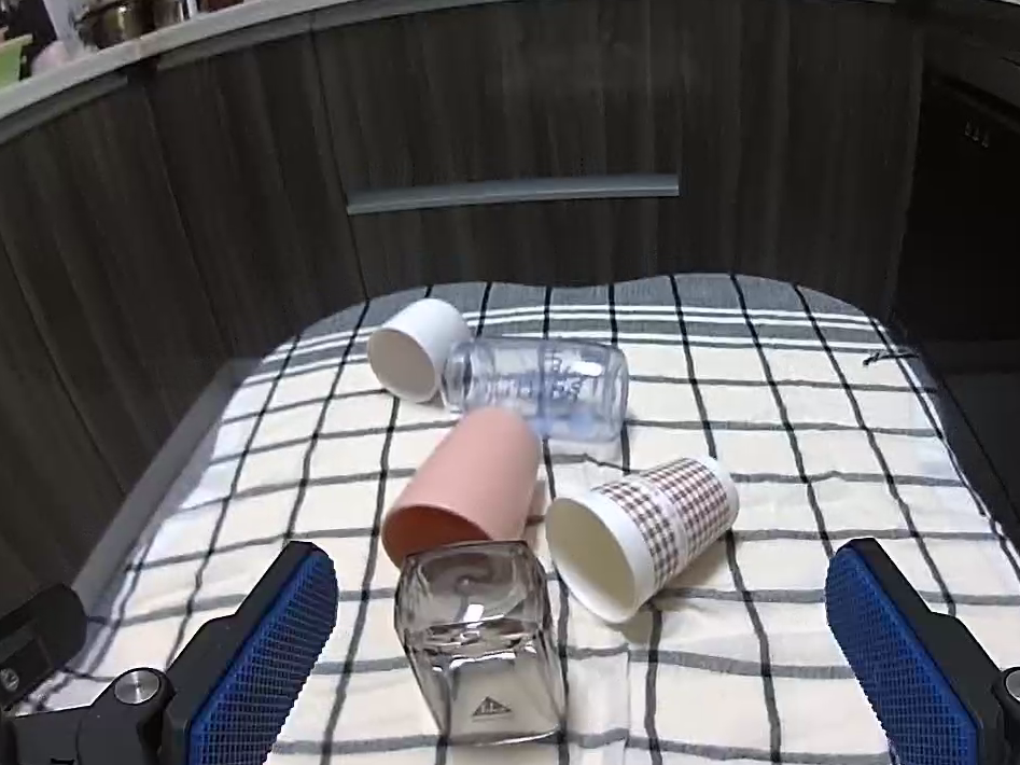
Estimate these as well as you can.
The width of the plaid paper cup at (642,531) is 2.5 inches.
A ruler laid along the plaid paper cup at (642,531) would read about 4.2 inches.
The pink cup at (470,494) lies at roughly 13.5 inches from the camera.
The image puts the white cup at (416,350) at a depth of 19.4 inches.
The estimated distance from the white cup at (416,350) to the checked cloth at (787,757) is 14.7 inches.
